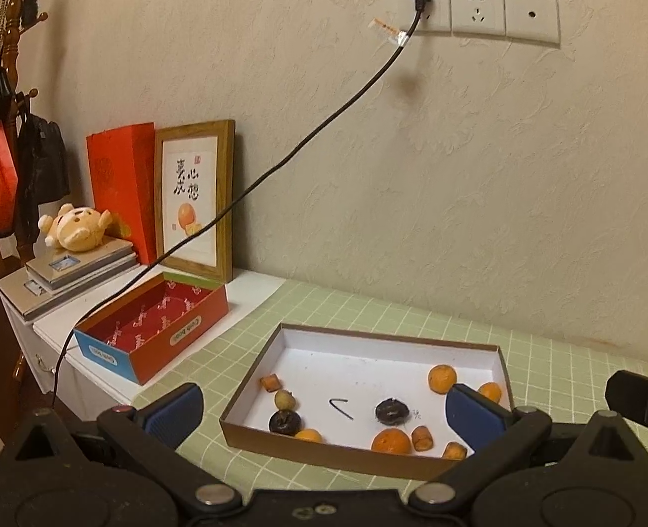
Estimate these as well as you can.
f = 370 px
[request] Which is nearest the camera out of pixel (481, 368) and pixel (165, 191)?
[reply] Pixel (481, 368)
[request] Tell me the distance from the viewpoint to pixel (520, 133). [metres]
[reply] 0.502 m
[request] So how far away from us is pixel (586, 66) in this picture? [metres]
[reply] 0.407 m
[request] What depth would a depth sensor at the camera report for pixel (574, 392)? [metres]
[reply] 0.435 m
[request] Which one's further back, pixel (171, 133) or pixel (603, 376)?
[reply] Pixel (171, 133)
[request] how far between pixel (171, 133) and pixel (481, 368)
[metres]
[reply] 0.799 m
